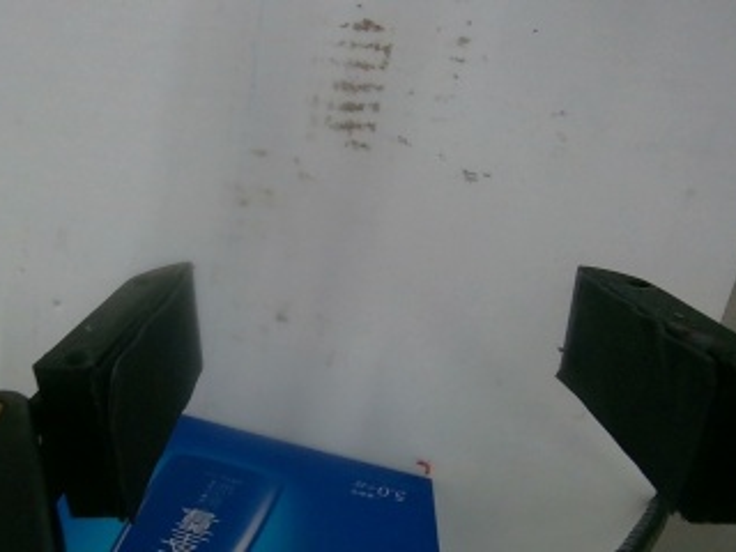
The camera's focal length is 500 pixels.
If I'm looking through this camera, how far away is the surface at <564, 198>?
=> ~29.7 cm
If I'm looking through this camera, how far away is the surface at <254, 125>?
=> ~29.6 cm
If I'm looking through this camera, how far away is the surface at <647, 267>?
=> ~30.3 cm
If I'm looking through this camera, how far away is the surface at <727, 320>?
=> ~43.0 cm
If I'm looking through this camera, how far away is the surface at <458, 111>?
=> ~29.1 cm
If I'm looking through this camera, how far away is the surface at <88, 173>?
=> ~30.4 cm
